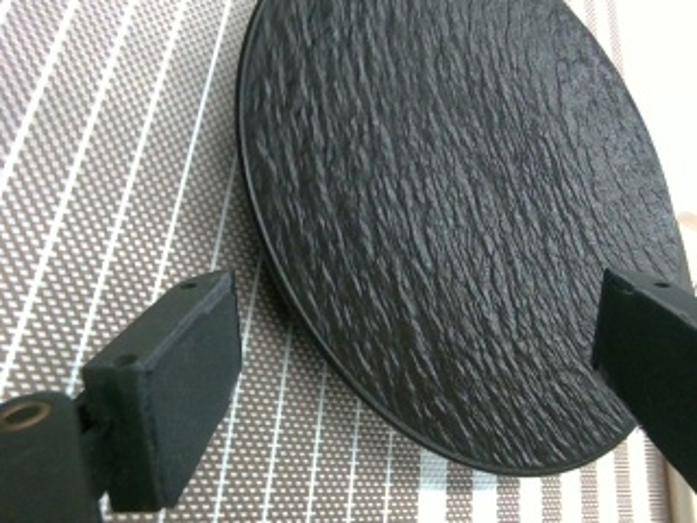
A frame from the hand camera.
Q: How far is the spot at pixel [262, 155] from me, looking through this camera?
(1) 12.6 centimeters
(2) 19.3 centimeters
A: (1)
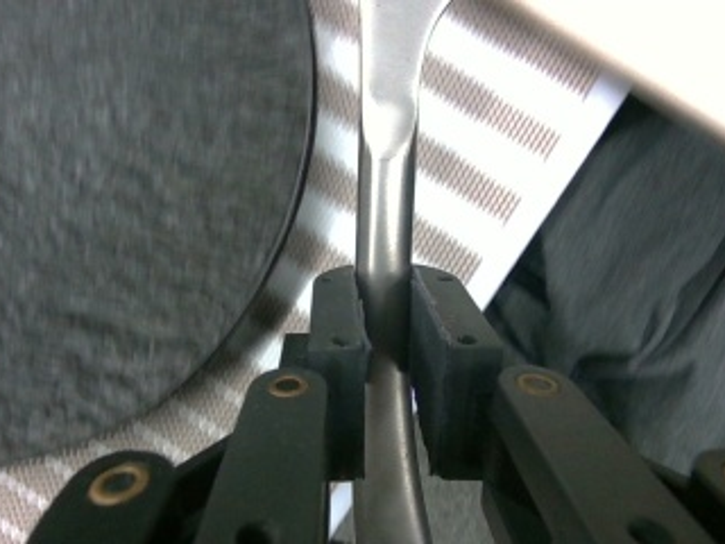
Q: How far is the spot at pixel [302, 48] from me, looking through this camera?
(1) 13.1 centimeters
(2) 4.6 centimeters
(3) 7.8 centimeters
(4) 22.1 centimeters
A: (1)
